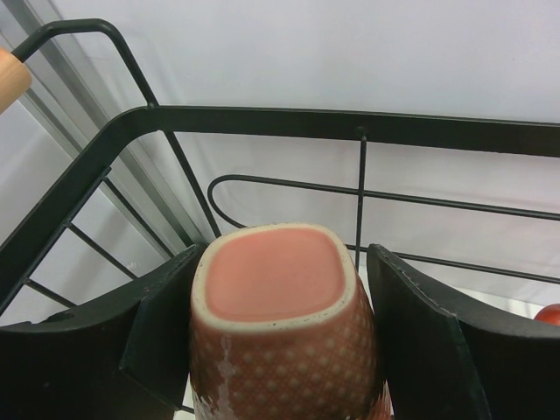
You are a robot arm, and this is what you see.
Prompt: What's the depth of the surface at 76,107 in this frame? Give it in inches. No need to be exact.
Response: 7 inches or so.

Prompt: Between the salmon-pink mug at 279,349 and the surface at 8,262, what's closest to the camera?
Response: It's the salmon-pink mug at 279,349.

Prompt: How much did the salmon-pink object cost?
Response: I can't tell its price from the photo.

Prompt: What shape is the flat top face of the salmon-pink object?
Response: A square with rounded corners.

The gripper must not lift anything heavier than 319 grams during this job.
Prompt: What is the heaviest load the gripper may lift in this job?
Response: The gripper may lift at most 319 grams.

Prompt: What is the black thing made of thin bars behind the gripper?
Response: It looks like a black metal wire rack or basket.

